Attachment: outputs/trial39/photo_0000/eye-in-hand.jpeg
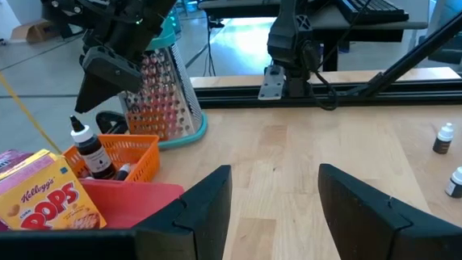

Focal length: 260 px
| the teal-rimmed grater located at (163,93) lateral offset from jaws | Left 0.162 metres |
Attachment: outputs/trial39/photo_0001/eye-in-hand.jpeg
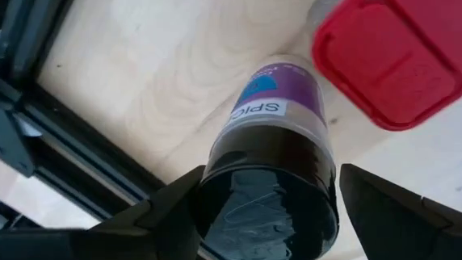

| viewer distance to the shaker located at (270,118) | 0.088 metres |
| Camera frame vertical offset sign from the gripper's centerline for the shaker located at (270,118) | Up |
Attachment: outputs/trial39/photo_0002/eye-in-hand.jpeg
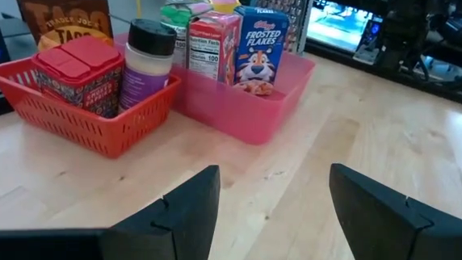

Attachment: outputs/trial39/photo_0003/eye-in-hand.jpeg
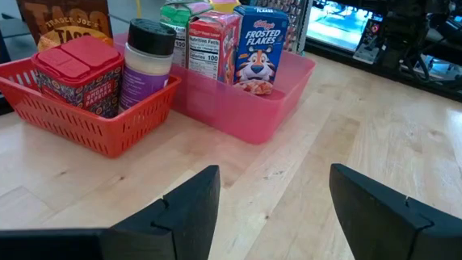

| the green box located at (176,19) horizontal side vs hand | Left |
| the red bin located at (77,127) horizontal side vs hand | Left |
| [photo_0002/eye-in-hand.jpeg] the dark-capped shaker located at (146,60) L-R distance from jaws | Left 0.113 metres |
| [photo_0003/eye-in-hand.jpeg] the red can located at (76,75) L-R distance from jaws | Left 0.160 metres |
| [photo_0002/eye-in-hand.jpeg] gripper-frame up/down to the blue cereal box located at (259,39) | Up 0.046 metres |
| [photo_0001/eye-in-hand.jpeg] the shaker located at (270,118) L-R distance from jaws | Left 0.003 metres |
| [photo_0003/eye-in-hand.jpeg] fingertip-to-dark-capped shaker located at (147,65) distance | 0.205 metres |
